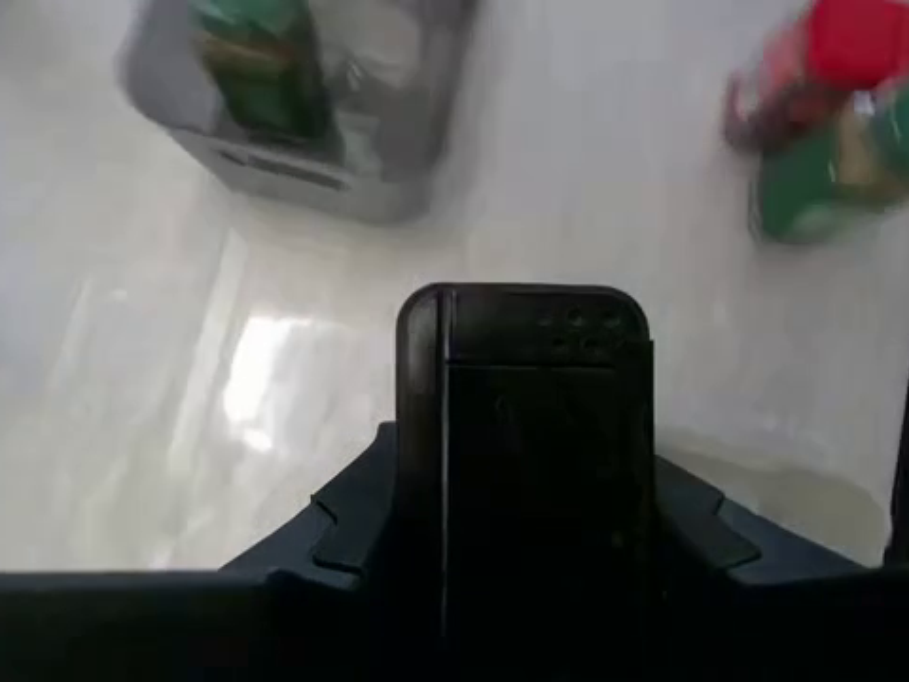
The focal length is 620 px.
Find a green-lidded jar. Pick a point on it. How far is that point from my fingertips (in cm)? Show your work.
Where the fingertips would meet: at (492, 454), depth ~ 11.0 cm
Green-lidded jar: at (908, 133), depth ~ 24.8 cm
Forward = object depth - fingertip depth = 24.8 - 11.0 = 13.8 cm
Right of the fingertips ~ 18.4 cm
Down from the fingertips ~ -10.7 cm
Total distance = sqrt(forward**2 + right**2 + down**2) = sqrt(13.8**2 + 18.4**2 + (-10.7)**2) = 25.4 cm
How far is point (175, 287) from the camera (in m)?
0.322
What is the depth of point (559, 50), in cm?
35.7
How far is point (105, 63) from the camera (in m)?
0.334
